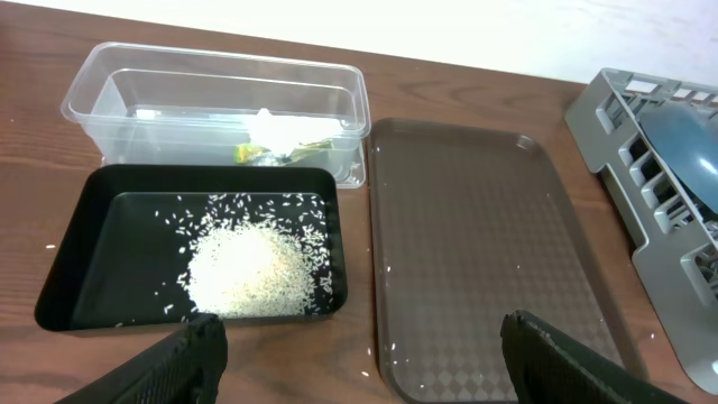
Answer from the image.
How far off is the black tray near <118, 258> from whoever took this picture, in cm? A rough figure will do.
approx. 38 cm
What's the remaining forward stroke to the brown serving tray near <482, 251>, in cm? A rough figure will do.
approx. 32 cm
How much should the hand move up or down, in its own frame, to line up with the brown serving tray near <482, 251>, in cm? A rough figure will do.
19 cm down
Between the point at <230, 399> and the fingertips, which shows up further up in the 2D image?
the fingertips
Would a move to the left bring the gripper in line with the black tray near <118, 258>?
yes
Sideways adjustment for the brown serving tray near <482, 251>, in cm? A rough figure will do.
16 cm to the right
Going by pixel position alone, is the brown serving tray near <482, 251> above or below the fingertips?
above
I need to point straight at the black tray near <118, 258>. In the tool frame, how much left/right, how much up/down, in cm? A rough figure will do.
26 cm to the left / 15 cm down
